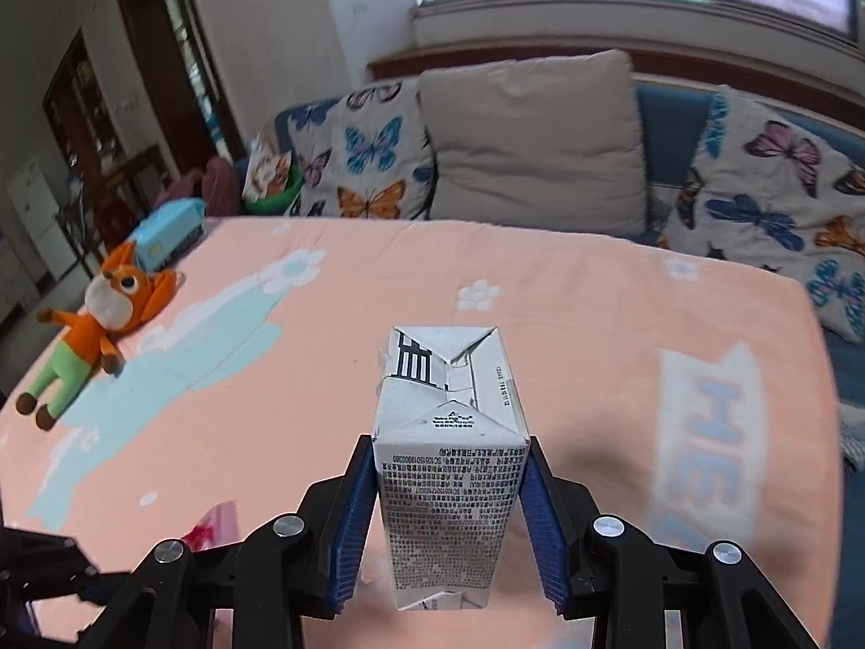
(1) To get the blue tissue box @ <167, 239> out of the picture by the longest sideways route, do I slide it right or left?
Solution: right
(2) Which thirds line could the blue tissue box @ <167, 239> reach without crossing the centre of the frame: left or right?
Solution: left
